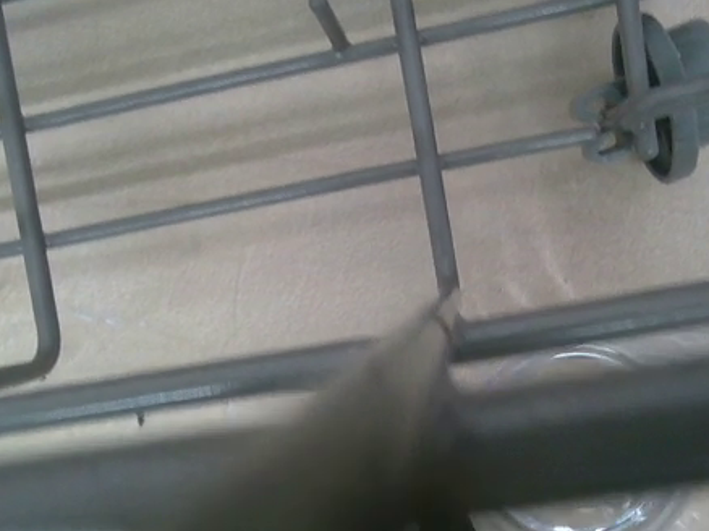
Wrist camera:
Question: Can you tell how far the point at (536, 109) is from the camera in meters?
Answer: 0.155

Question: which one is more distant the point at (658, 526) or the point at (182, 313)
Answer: point at (182, 313)

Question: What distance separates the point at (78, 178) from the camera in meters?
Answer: 0.179

